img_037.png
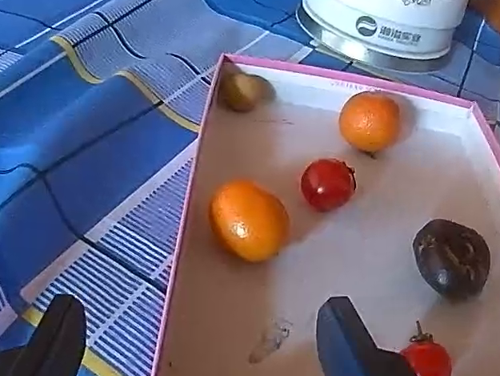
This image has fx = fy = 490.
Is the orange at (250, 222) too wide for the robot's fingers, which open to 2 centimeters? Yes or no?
Yes
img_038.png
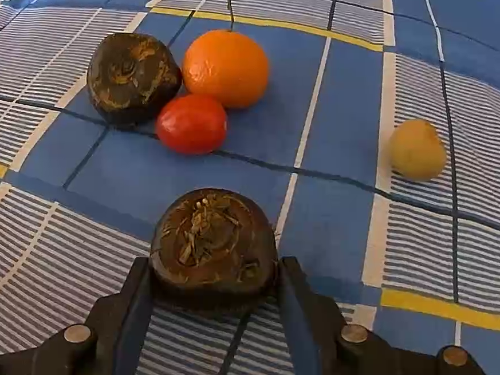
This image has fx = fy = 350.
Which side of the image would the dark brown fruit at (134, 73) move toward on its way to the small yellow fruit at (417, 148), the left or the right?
Right
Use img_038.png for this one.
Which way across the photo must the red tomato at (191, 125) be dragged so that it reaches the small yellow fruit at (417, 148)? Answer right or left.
Right
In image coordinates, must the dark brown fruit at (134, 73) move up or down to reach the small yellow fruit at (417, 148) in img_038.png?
Down
